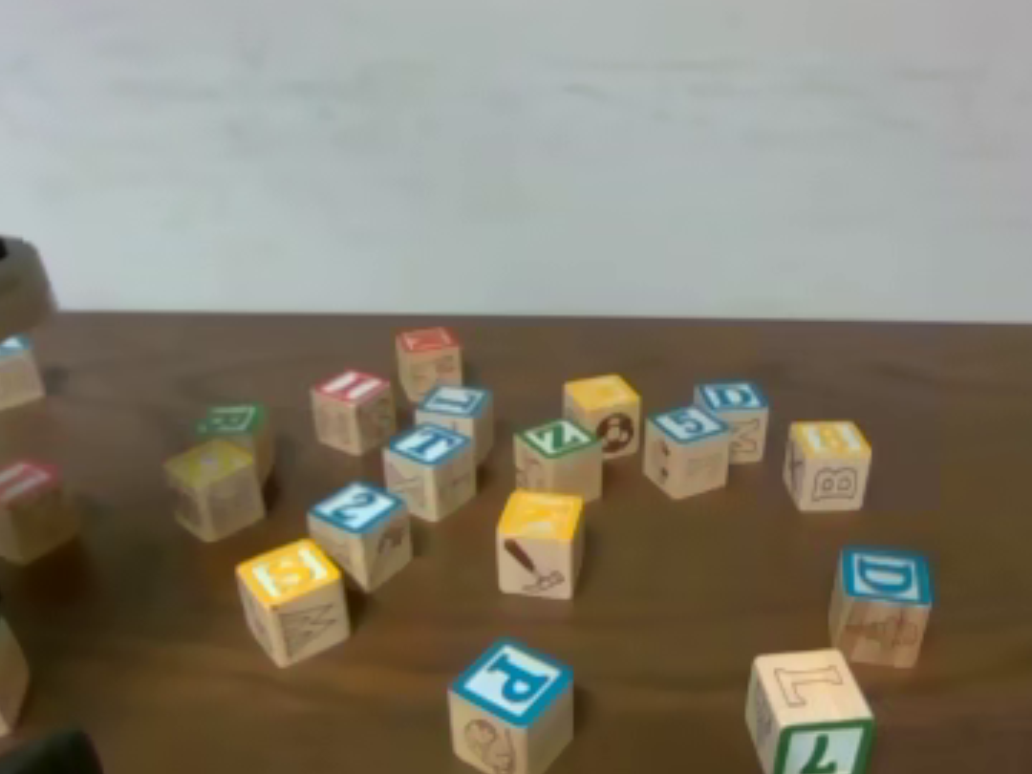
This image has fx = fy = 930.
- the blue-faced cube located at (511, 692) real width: 0.042 m
